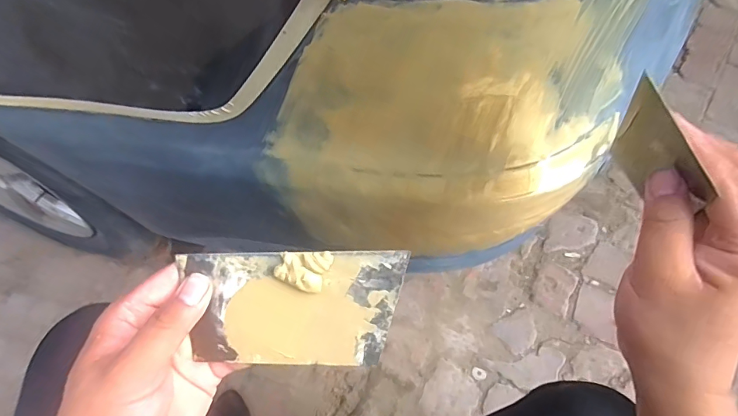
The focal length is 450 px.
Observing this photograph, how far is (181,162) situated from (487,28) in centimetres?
34.3

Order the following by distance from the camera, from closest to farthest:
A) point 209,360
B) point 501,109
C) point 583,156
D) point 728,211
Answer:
point 728,211 → point 209,360 → point 501,109 → point 583,156

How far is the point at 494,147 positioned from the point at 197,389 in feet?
0.977

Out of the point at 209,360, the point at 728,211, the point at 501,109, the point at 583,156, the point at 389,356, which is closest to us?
the point at 728,211

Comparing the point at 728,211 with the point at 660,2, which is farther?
the point at 660,2

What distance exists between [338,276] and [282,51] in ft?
0.551

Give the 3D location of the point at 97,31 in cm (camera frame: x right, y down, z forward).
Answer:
(-21.3, -13.9, 34.9)

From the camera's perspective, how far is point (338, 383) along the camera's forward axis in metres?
0.909

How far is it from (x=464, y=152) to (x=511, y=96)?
67 mm

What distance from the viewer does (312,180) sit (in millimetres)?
455

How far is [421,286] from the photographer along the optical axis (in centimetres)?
102.2

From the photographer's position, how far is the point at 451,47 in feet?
0.967

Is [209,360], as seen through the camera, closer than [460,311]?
Yes

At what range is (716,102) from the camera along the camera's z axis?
3.972 ft

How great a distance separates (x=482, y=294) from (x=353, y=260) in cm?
79.7

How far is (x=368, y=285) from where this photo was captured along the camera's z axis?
0.867ft

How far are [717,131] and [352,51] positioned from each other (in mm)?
1246

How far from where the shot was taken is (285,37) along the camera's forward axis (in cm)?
30.8

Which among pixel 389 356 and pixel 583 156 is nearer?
pixel 583 156

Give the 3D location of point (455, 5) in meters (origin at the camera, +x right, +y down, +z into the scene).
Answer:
(0.052, -0.122, 0.268)

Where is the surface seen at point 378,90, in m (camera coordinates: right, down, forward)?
(0.007, -0.091, 0.345)

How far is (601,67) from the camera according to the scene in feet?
1.219

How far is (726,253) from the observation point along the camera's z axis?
23.9 cm
